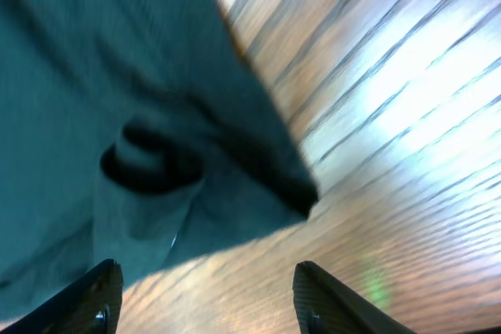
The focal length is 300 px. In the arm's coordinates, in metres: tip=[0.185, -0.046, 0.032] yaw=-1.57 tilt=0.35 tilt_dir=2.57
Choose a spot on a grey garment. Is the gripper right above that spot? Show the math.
Grey garment: at (49, 77)
Where the gripper would land: (226, 187)
Gap right in the picture ≈ -0.070 m
Gap up in the picture ≈ 0.040 m
Picture right, in the arm's axes = (cos(yaw), sin(yaw)) = (cos(-1.57), sin(-1.57)) = (0.001, -1.000)
Picture up, in the arm's axes = (-sin(yaw), cos(yaw)) = (1.000, 0.001)
Move = gap right · picture right + gap up · picture up = -0.070 · (0.001, -1.000) + 0.040 · (1.000, 0.001) = (0.040, 0.070) m
New position = tip + move = (0.185, -0.046) + (0.040, 0.070) = (0.225, 0.024) m
Length of the move = √(0.040² + 0.070²) = 0.081 m
Lined up (within 0.02 m)? 0.081 ≥ 0.02, so no
